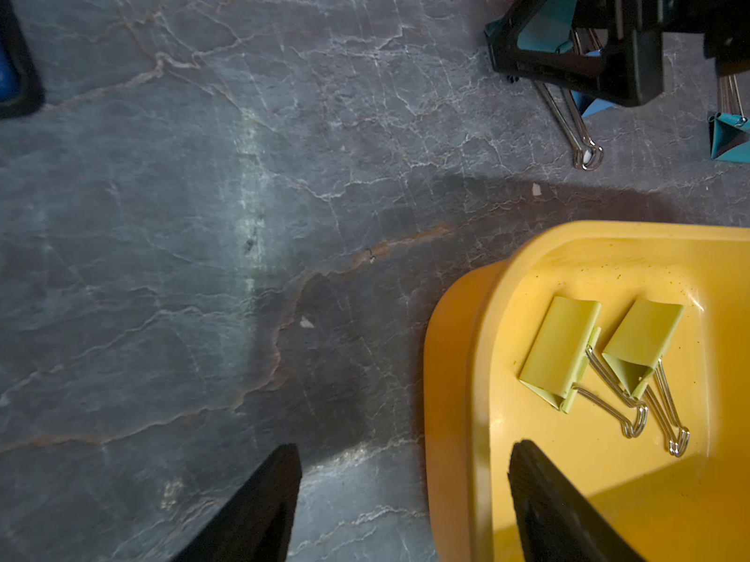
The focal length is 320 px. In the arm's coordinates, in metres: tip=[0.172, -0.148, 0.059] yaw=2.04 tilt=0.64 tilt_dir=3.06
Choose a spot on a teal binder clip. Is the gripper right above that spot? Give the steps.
Teal binder clip: pixel (738, 145)
Spot straight below the gripper: (365, 405)
Offset right in the image: about 0.282 m
Offset up in the image: about 0.152 m
Image right, in the arm's axes = (cos(yaw), sin(yaw)) = (cos(2.04), sin(2.04)) = (-0.452, 0.892)
Image up, in the arm's axes = (-sin(yaw), cos(yaw)) = (-0.892, -0.452)
Move = offset right * image right + offset up * image up = 0.282 * (-0.452, 0.892) + 0.152 * (-0.892, -0.452) = (-0.263, 0.183) m
New position = tip + move = (0.172, -0.148) + (-0.263, 0.183) = (-0.091, 0.035) m
Distance to move = sqrt((-0.263)^2 + 0.183^2) = 0.320 m
Lined up (within 0.02 m)? 0.320 >= 0.02, so no
